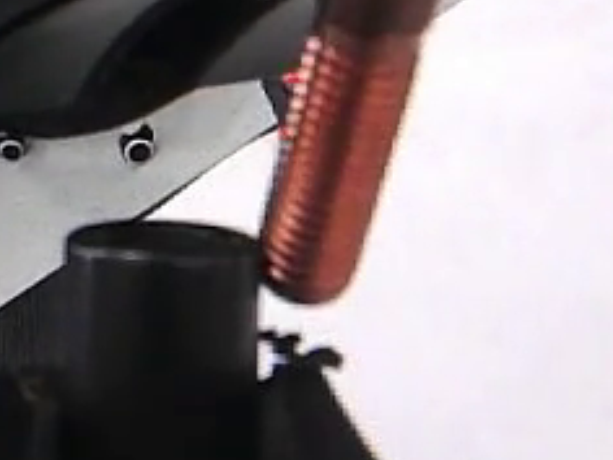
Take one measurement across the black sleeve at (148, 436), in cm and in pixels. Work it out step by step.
Real size ≈ 1.6 cm
Endpoints: (62, 435), (257, 439)
Apparent size = √((257 − 62)² + (439 − 435)²) = 195 px
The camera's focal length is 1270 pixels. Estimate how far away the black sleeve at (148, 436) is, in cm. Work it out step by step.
Distance = focal length × real size / apparent size = 1270 × 1.6 / 195 = 10.4 cm
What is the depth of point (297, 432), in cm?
10.0
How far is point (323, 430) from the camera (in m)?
0.10
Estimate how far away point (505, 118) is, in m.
0.56
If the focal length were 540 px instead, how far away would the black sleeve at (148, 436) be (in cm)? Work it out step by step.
Distance = focal length × real size / apparent size = 540 × 1.6 / 195 = 4.4 cm
